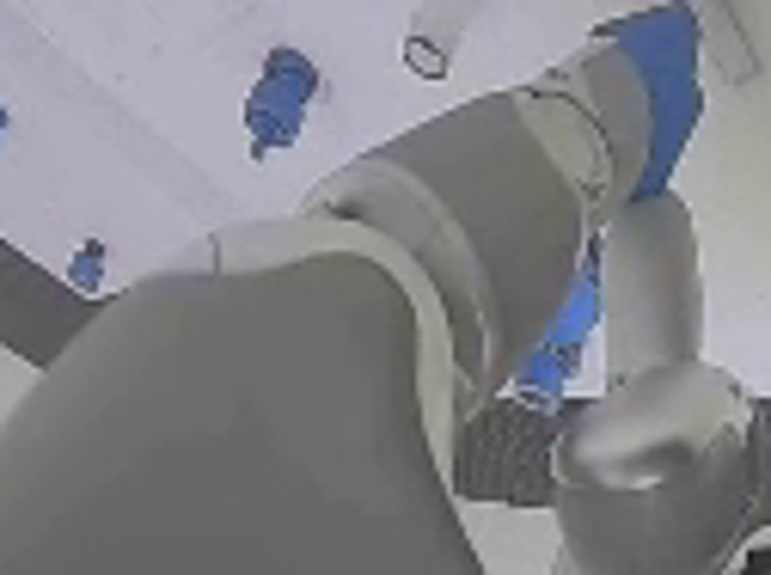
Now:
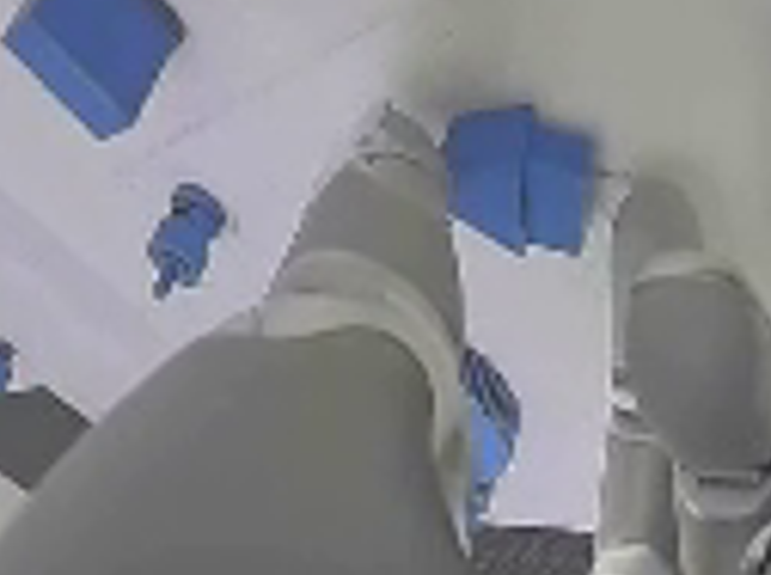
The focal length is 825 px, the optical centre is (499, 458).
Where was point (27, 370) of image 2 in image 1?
[118, 269]
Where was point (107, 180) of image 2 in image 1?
[199, 51]
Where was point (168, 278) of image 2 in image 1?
[265, 141]
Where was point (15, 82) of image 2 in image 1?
out of view
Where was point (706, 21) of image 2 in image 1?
out of view
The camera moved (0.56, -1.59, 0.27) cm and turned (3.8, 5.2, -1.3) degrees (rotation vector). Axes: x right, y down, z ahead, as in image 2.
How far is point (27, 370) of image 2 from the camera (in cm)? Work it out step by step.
Match in image 1: (118, 269)
Lens distortion: too large to triangulate
Depth by eye ≈ 29.0 cm
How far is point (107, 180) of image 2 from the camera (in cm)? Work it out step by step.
Match in image 1: (199, 51)
Lens distortion: too large to triangulate
Depth by eye ≈ 18.1 cm
